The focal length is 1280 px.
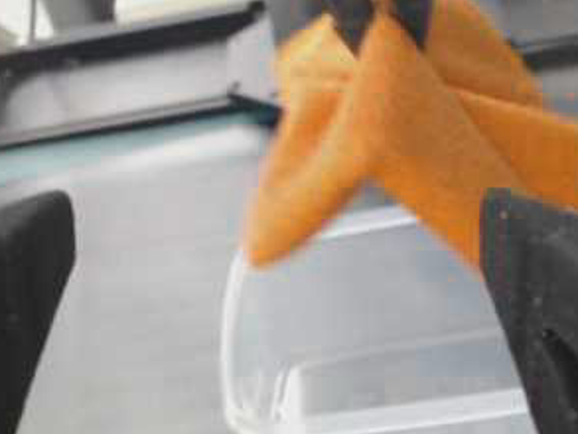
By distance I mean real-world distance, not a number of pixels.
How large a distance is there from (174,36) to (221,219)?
26.0 centimetres

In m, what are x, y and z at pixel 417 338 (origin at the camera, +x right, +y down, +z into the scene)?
(0.061, 0.058, 0.613)

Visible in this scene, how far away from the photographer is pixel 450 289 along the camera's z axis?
0.60 meters

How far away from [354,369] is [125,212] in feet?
0.73

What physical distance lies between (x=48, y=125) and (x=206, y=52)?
13.6cm

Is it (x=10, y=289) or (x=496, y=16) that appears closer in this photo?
(x=10, y=289)

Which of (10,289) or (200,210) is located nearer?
(10,289)

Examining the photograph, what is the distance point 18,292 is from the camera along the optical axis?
136 mm

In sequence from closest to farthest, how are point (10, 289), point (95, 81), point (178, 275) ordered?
point (10, 289) < point (178, 275) < point (95, 81)

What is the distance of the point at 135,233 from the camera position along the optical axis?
75.2 centimetres

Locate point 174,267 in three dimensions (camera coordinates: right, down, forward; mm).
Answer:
(-64, 28, 719)

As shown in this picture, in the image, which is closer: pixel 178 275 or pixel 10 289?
pixel 10 289

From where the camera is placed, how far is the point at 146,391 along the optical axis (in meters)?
0.64

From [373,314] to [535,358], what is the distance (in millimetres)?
469

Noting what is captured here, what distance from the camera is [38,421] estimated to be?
2.094 feet

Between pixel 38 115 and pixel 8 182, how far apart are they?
92 millimetres

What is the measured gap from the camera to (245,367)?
0.55 meters

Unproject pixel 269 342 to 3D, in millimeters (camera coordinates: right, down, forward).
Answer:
(-9, 58, 594)

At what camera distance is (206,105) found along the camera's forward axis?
0.85 meters

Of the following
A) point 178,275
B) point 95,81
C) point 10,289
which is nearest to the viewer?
point 10,289

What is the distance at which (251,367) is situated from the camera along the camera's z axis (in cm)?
55.8

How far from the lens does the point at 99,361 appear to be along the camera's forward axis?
26.20 inches

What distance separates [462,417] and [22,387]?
34.0 cm
